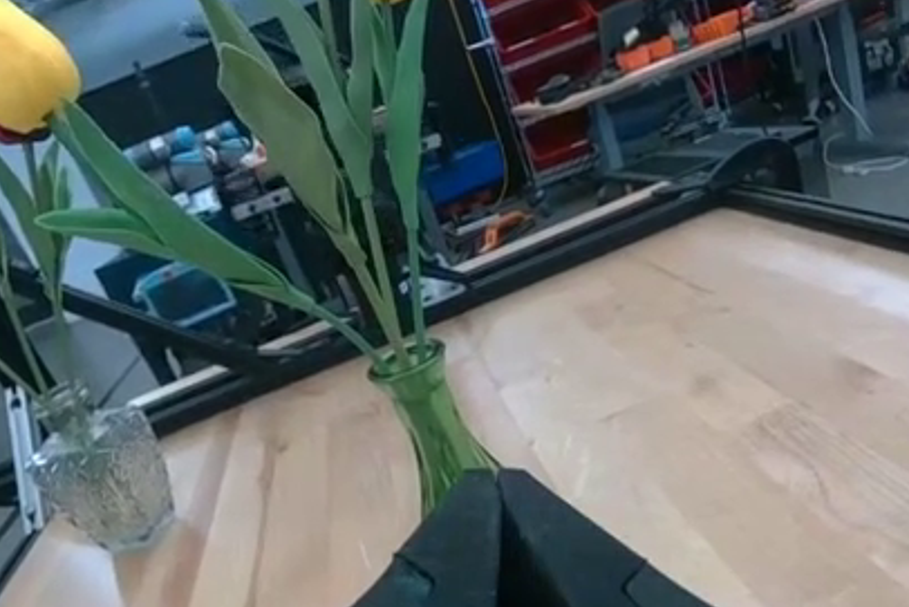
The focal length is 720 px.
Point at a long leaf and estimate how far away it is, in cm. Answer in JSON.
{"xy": [285, 126], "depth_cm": 26.0}
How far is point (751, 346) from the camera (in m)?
0.470
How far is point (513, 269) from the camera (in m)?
0.748
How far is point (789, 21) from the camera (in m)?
2.863
